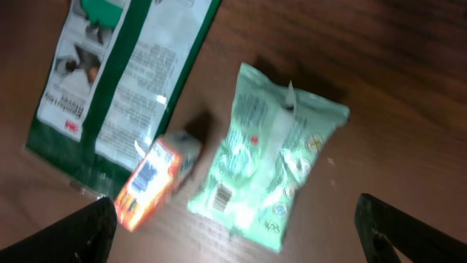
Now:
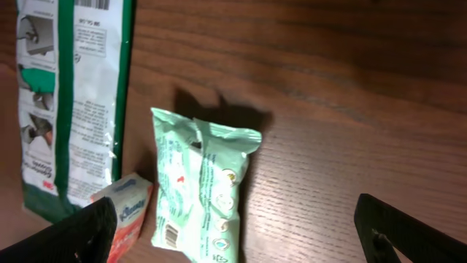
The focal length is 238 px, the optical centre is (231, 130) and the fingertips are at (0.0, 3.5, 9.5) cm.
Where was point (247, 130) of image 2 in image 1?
[336, 104]
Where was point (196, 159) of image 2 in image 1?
[285, 121]
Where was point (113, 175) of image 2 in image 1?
[159, 128]
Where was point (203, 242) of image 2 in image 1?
[260, 205]
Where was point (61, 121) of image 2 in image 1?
[114, 60]
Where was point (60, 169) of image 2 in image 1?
[95, 111]
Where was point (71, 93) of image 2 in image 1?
[138, 33]
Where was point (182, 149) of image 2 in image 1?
[268, 109]
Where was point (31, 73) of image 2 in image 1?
[94, 2]
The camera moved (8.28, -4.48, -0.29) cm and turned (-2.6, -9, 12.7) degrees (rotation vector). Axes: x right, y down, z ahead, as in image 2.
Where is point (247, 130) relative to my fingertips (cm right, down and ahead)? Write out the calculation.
Match in image 1: (336, 104)
Lens distortion: small
Corrected for the turn = (336, 104) rotated by (2.6, 9, -12.7) degrees = (375, 61)
Parallax in x = 375 - 247 = 128 px
Pixels from centre = 375 - 231 = 144 px
Depth = (focal length * move right - pixels from centre * move ahead) / parallax = (238 * 8.28 - 144 * (-0.29)) / 128 = (1970.64 - (-41.76)) / 128 = 2012.4 / 128 = 15.7 cm
Right of the camera = (x - centre x) * depth / focal length = (247 - 231) * 15.7 / 238 = 1.1 cm
Down from the camera = (y - centre y) * depth / focal length = (130 - 130) * 15.7 / 238 = 0.0 cm
From the fingertips = (right, down, depth) - fingertips = (1.1, 0.0, 15.7) - (0.0, 3.5, 9.5) = (1.1, -3.5, 6.2) cm
Would the fingertips close on that exact spot? no
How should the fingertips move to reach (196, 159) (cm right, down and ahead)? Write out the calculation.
Match in image 1: (285, 121)
Lens distortion: small
Corrected for the turn = (285, 121) rotated by (2.6, 9, -12.7) degrees = (321, 93)
Parallax in x = 321 - 196 = 125 px
Pixels from centre = 321 - 231 = 90 px
Depth = (focal length * move right - pixels from centre * move ahead) / parallax = (238 * 8.28 - 90 * (-0.29)) / 125 = (1970.64 - (-26.1)) / 125 = 1996.74 / 125 = 16.0 cm
Right of the camera = (x - centre x) * depth / focal length = (196 - 231) * 16.0 / 238 = -2.4 cm
Down from the camera = (y - centre y) * depth / focal length = (159 - 130) * 16.0 / 238 = 1.9 cm
From the fingertips = (right, down, depth) - fingertips = (-2.4, 1.9, 16.0) - (0.0, 3.5, 9.5) = (-2.4, -1.6, 6.5) cm
Would the fingertips close on that exact spot? no
